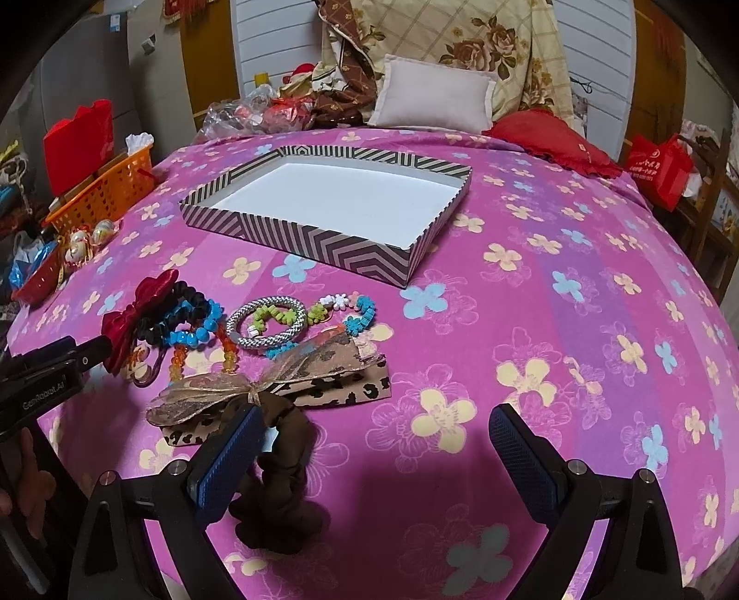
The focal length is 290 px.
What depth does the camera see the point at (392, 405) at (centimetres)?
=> around 15.7 cm
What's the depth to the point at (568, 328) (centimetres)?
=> around 18.8 cm
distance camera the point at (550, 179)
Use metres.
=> around 0.417 m
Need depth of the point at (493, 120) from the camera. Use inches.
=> around 28.0 in
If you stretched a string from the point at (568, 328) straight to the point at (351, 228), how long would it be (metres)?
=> around 0.221 m
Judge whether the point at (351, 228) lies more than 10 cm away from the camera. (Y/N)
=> Y
